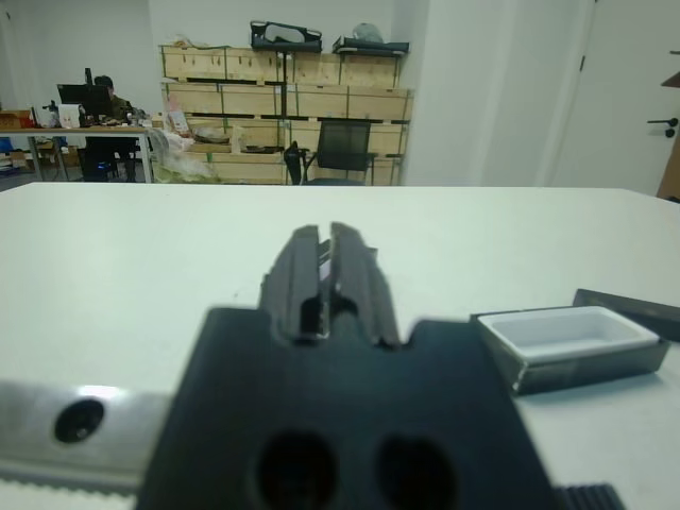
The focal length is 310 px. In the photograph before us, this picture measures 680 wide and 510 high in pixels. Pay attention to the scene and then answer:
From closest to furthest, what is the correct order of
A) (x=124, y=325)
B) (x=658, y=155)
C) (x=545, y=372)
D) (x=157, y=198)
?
(x=545, y=372) < (x=124, y=325) < (x=157, y=198) < (x=658, y=155)

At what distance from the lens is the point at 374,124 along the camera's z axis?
2561 mm

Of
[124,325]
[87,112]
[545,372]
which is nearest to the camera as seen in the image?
[545,372]

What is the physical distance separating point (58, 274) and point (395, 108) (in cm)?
269.3

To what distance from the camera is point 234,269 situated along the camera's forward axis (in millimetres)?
295

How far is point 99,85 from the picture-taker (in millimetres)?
2776

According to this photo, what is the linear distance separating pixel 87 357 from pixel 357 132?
7.661ft

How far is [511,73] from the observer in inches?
92.13

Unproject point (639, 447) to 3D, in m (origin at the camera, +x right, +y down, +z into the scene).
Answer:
(0.146, 0.088, 0.136)

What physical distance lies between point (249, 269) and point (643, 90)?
290.0 centimetres

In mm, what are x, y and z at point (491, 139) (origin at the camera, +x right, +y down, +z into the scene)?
(1358, -936, 2506)

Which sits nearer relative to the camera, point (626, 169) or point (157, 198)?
point (157, 198)

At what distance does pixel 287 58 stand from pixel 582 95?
7.463 feet

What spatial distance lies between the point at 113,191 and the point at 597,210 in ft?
2.859

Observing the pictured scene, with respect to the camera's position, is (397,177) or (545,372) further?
(397,177)

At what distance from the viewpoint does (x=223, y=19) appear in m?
2.700

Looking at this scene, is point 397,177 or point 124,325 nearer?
point 124,325

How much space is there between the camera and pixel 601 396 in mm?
165

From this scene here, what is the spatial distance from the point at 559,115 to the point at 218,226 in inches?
120.05

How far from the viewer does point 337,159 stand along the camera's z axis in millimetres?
2330

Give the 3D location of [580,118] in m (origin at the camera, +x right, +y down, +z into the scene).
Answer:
(1.970, -1.052, 2.351)

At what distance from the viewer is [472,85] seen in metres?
2.372

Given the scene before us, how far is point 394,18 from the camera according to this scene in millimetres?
2673
